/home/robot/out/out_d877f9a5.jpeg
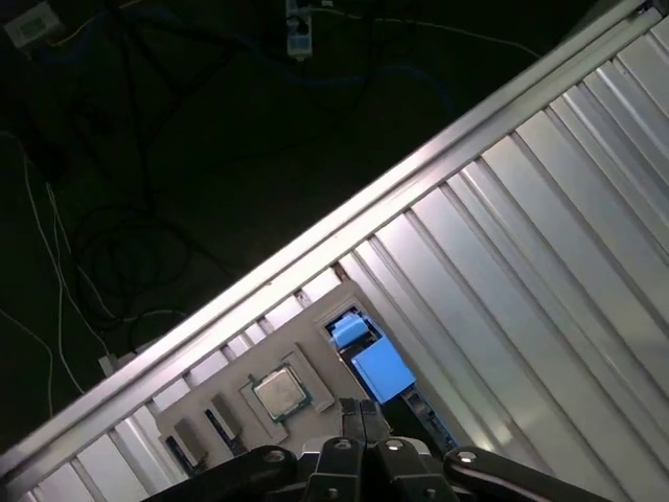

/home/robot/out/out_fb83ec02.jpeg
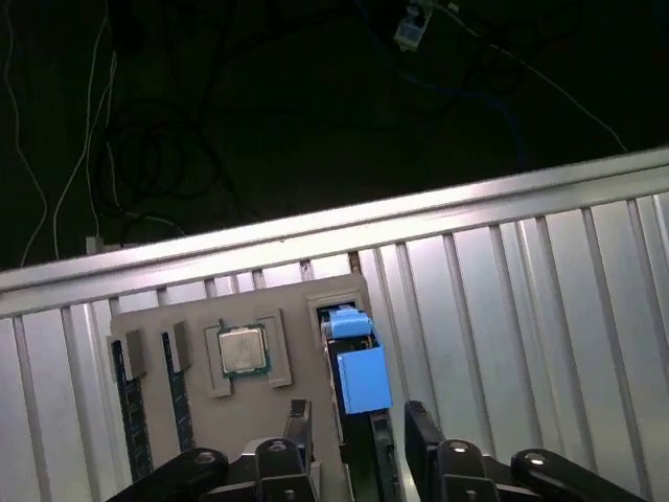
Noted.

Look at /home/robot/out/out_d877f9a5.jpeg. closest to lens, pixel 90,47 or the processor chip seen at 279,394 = the processor chip seen at 279,394
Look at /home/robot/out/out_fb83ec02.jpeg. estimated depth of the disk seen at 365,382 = 18 centimetres
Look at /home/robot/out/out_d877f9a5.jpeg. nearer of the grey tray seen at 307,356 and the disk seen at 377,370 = the disk
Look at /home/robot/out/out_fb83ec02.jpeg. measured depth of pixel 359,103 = 120 centimetres
